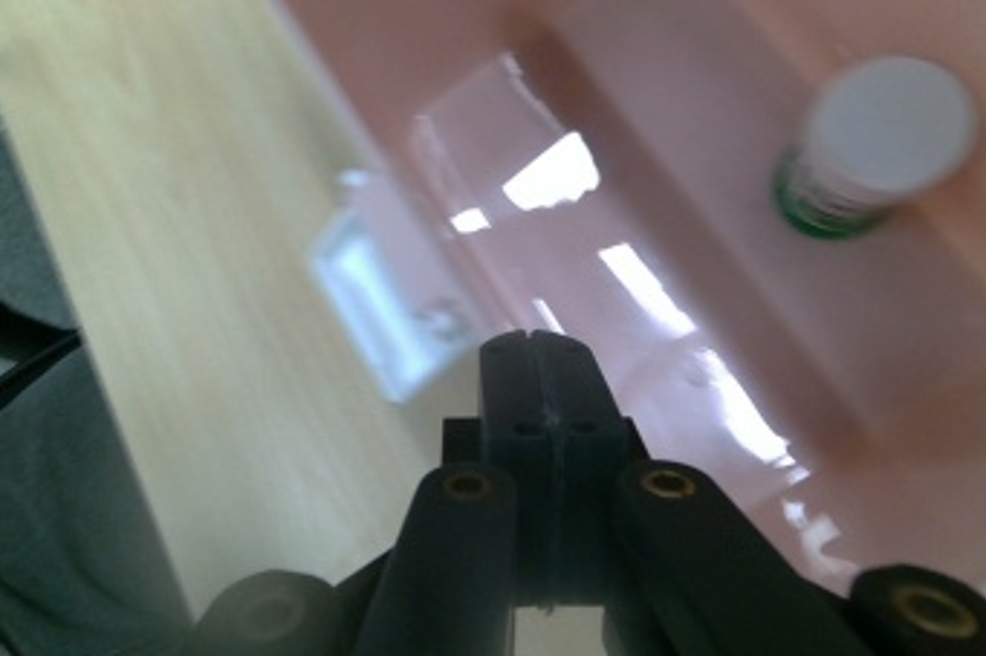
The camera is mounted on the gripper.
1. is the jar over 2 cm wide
yes
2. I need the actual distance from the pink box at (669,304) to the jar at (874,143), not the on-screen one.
8.4 cm
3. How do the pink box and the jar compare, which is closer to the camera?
the jar
